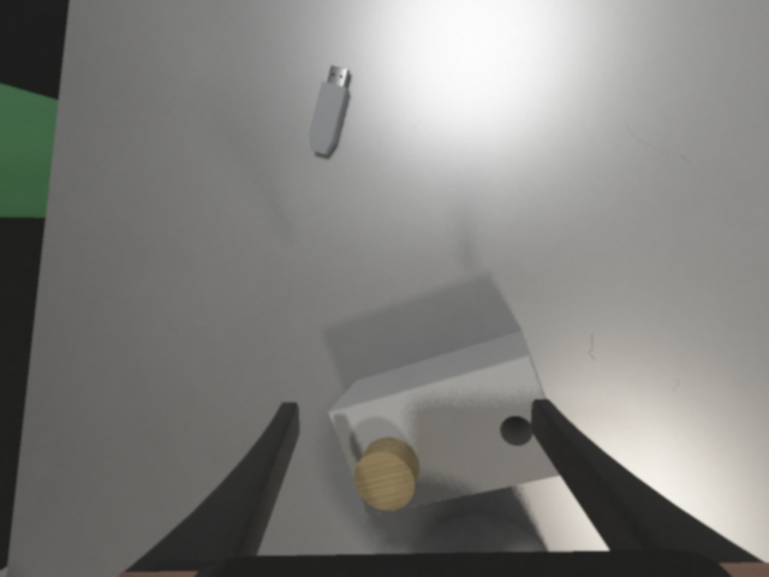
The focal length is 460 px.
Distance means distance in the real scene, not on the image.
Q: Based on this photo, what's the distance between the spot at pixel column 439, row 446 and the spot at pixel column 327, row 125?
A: 13.1 cm
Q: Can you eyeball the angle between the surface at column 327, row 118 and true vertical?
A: 90 deg
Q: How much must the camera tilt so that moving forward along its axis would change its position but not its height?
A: 75 deg
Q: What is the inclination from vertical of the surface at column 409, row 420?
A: 90 deg
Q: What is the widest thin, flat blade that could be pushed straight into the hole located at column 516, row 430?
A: 1.1 cm
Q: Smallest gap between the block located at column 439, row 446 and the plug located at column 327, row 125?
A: 9.5 cm
